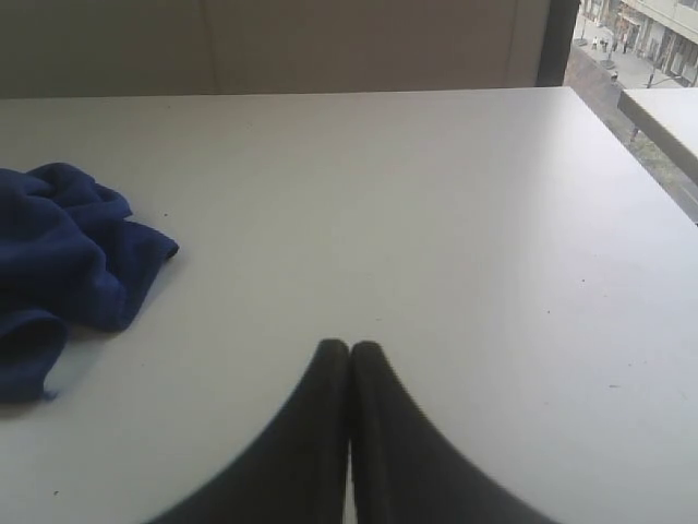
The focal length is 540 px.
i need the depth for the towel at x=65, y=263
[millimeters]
about 357 millimeters
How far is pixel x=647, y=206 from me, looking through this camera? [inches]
about 18 inches
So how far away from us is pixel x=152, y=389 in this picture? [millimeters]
about 323 millimeters
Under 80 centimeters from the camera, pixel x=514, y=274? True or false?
true
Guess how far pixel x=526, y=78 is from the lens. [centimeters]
about 86 centimeters
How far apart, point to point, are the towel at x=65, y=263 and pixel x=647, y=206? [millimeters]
about 460 millimeters
